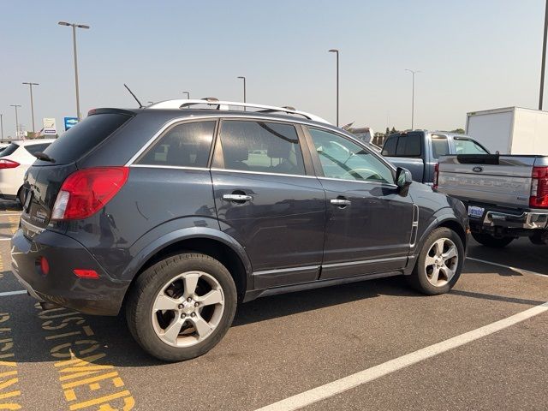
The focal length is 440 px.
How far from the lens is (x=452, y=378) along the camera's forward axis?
116 inches

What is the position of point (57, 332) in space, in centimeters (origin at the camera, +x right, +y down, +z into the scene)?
(-174, 103, 354)

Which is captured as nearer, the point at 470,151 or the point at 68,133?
the point at 68,133

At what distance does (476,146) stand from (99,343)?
924 centimetres

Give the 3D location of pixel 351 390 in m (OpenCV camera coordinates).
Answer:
(0.49, 1.17, 2.79)

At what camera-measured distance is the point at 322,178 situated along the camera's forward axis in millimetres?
3725

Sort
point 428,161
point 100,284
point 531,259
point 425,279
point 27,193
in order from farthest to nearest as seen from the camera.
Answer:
point 428,161
point 531,259
point 425,279
point 27,193
point 100,284

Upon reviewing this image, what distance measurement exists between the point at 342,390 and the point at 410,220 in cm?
205

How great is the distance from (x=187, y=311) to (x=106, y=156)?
1.19 meters

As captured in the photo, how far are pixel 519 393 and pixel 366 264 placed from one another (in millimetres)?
1582

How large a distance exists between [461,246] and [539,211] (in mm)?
1149

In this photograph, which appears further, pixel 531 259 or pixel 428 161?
pixel 428 161

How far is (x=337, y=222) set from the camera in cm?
375

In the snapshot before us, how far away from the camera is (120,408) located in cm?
255

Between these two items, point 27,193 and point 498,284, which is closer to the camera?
point 27,193

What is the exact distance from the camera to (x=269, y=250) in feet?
11.2

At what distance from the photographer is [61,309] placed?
4039 millimetres

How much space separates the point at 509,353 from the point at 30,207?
148 inches

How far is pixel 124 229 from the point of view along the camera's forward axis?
2805 mm

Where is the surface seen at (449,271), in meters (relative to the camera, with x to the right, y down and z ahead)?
(1.90, 0.72, 4.74)

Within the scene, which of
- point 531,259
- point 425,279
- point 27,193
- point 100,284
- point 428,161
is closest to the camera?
point 100,284

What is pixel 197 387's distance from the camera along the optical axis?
2.79m

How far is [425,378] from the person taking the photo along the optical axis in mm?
2953
